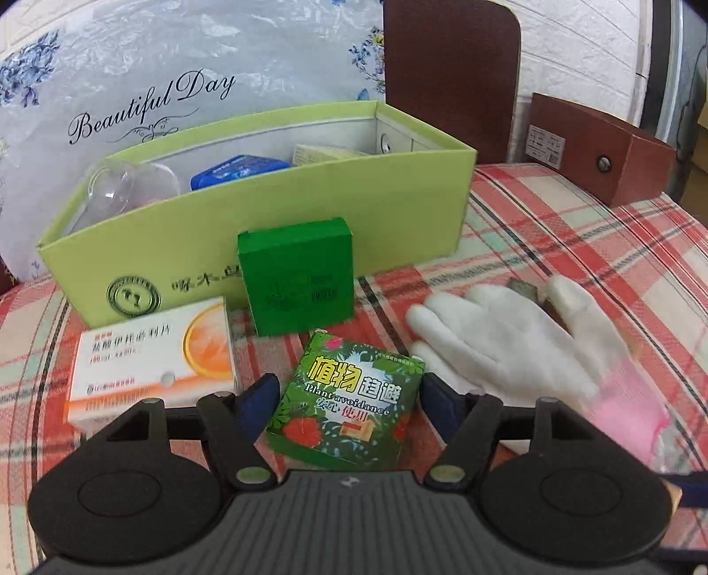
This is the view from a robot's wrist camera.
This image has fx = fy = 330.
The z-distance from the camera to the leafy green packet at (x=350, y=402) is 13.2 cm.
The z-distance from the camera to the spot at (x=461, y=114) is 34.7 cm.
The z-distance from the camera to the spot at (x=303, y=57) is 24.7 cm.
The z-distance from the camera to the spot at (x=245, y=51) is 22.3 cm.
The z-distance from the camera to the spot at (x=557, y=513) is 4.2 cm.
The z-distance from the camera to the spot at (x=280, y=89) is 26.1 cm.
